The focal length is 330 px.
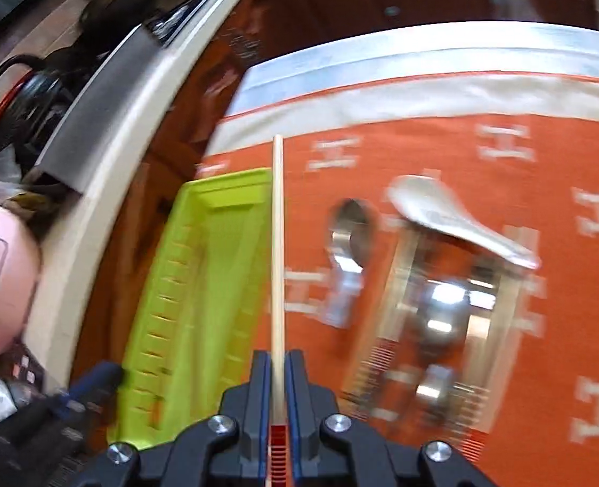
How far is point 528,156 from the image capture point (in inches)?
8.88

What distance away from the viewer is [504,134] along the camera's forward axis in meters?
0.245

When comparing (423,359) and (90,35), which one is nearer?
(423,359)

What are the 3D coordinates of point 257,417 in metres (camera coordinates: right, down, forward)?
(-0.011, 0.046, 0.077)

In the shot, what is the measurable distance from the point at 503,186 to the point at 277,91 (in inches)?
13.00

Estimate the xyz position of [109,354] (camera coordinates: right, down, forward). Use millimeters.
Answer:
(-259, 147, 372)

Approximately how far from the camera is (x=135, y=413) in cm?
26.2

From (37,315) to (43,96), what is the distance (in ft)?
1.263

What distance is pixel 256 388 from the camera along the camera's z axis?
9.1 cm

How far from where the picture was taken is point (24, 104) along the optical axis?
38.1cm

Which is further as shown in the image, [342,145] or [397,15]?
[397,15]

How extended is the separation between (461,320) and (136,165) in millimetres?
432

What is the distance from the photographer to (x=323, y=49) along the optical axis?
443 mm

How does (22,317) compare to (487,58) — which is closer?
(487,58)

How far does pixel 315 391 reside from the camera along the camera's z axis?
0.091 metres

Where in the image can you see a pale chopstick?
[277,248]

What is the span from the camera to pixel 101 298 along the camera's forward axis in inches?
14.61

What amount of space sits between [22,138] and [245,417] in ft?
1.931
